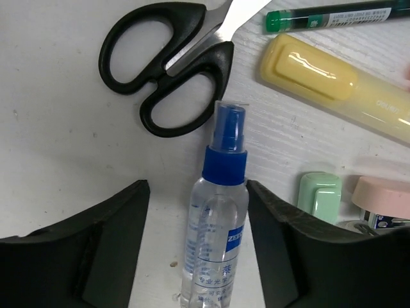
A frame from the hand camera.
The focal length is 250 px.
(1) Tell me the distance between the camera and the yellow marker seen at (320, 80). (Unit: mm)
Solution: It's about 122mm away.
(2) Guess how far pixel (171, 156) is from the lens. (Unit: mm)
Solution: I'd say 147mm.
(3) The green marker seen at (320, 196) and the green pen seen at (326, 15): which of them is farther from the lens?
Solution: The green marker sits farther back.
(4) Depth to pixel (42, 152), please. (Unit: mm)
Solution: 144mm from the camera.
